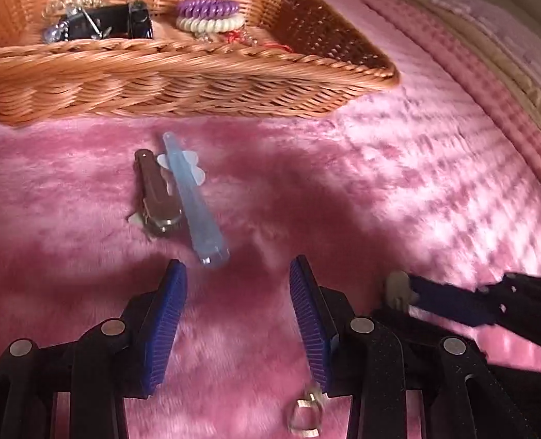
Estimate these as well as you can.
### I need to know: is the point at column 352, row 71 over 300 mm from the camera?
no

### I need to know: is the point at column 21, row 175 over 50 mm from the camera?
yes

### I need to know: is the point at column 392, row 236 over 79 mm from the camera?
yes

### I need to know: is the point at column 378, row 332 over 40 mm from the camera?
yes

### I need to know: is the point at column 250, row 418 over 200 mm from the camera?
no

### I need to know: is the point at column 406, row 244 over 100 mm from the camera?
yes

